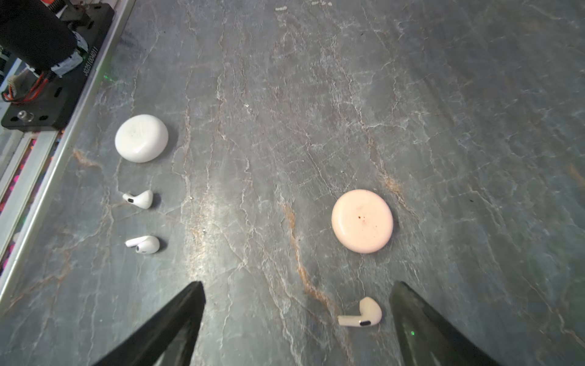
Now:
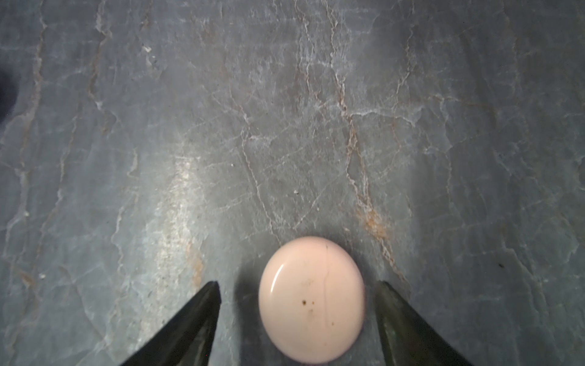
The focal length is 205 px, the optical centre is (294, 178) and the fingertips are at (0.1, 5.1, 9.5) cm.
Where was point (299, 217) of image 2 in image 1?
[346, 185]
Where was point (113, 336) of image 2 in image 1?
[248, 259]
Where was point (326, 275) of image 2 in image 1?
[369, 203]
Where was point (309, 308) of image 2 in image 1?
[362, 219]
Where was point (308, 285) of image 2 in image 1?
[360, 208]
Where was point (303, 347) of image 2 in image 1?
[361, 238]
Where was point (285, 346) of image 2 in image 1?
[351, 244]
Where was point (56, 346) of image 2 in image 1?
[216, 267]
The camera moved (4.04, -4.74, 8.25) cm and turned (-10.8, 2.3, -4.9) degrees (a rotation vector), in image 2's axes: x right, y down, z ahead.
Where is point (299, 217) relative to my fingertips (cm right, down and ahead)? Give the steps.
Same point in image 1: (346, 185)
Lens distortion: small
Corrected for the turn = (346, 185) rotated by (10.8, -2.3, 4.9) degrees = (339, 150)
Parallax in y = 150 - 217 = -67 px
Pixels from centre = 150 - 178 = -28 px
Depth = (focal length × move down - pixels from centre × move ahead) / parallax = (205 × (-4.74) - (-28) × 8.25) / (-67) = (-971.7 - (-231)) / (-67) = -740.7 / (-67) = 11.1 cm
Right of the camera = (x - centre x) × depth / focal length = (299 - 294) × 11.1 / 205 = 0.3 cm
Down from the camera = (y - centre y) × depth / focal length = (217 - 178) × 11.1 / 205 = 2.1 cm
Offset = (right, down, depth) - fingertips = (0.3, 2.1, 11.1) - (0.1, 5.1, 9.5) = (0.2, -3.0, 1.6) cm
Between the fingers? no
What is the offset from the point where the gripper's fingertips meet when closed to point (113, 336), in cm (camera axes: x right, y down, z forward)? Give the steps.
Same point in image 1: (248, 259)
Lens distortion: small
Corrected for the turn = (248, 259) rotated by (10.8, -2.3, 4.9) degrees = (237, 213)
Parallax in x = 237 - 113 = 124 px
Pixels from centre = 237 - 294 = -57 px
Depth = (focal length × move right - pixels from centre × move ahead) / parallax = (205 × 4.04 - (-57) × 8.25) / 124 = (828.2 - (-470.25)) / 124 = 1298.45 / 124 = 10.5 cm
Right of the camera ≈ -9.3 cm
Down from the camera ≈ 7.6 cm
Offset = (right, down, depth) - fingertips = (-9.3, 7.6, 10.5) - (0.1, 5.1, 9.5) = (-9.4, 2.5, 1.0) cm
Between the fingers? no
